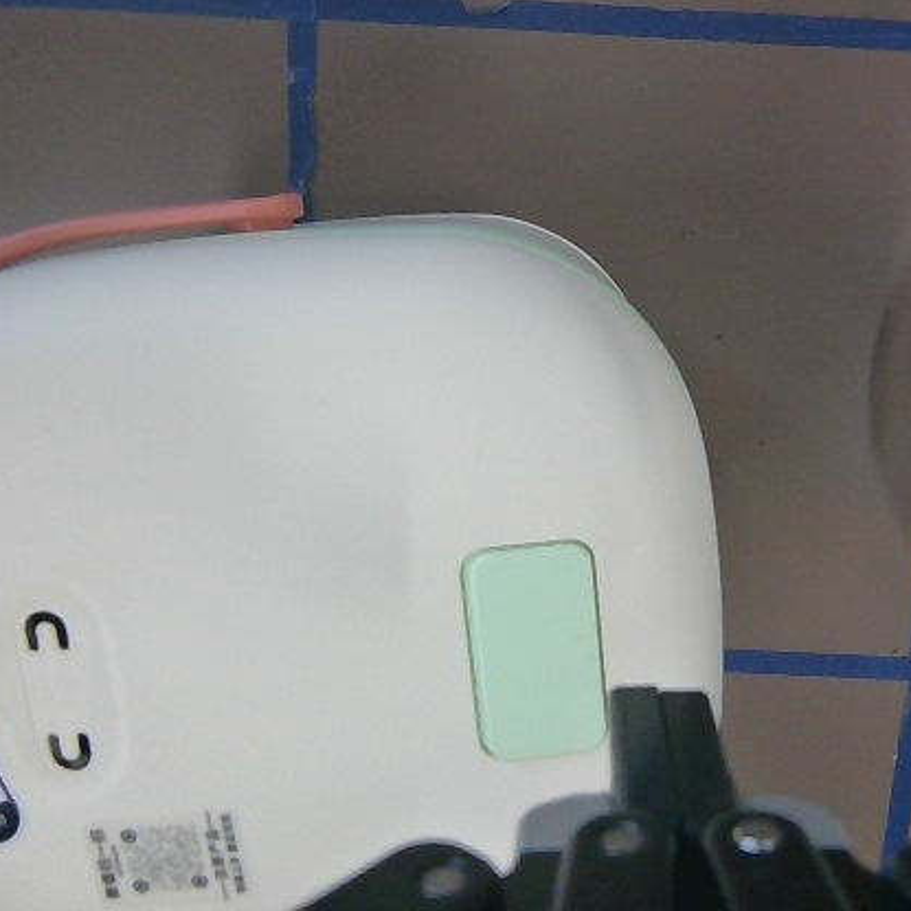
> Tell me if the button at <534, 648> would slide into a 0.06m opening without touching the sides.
yes
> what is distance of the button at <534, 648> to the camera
approx. 19.8cm
